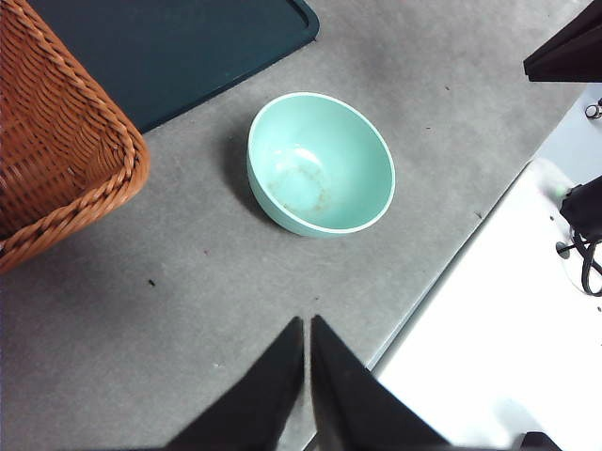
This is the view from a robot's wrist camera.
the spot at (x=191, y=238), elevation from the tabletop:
0 centimetres
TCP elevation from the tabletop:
19 centimetres
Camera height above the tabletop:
31 centimetres
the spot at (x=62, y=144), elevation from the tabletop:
2 centimetres
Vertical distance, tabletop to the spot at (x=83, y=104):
5 centimetres
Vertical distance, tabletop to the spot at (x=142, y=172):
6 centimetres
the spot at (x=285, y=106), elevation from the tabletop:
5 centimetres
